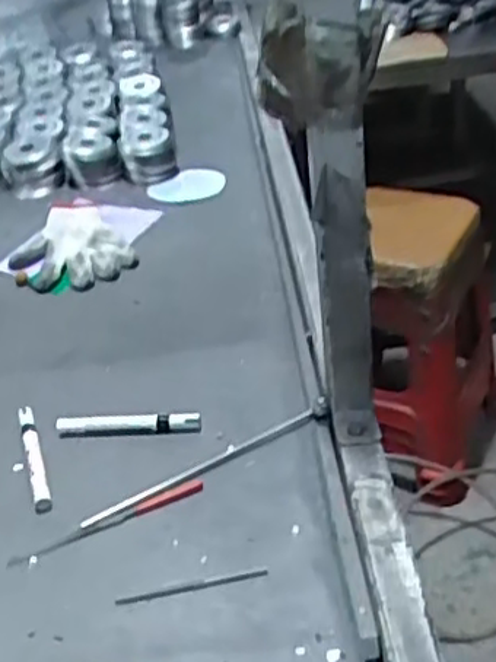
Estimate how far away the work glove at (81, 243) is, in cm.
117.0
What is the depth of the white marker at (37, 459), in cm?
82.2
